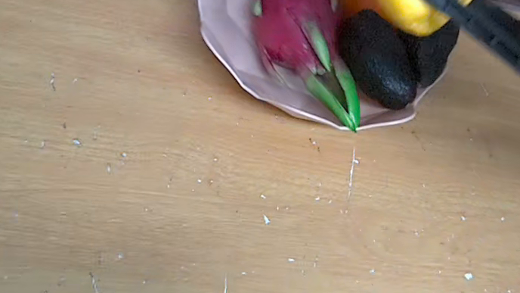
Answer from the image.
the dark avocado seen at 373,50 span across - 5.0 cm
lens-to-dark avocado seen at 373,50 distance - 42.5 cm
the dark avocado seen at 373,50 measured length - 8.4 cm
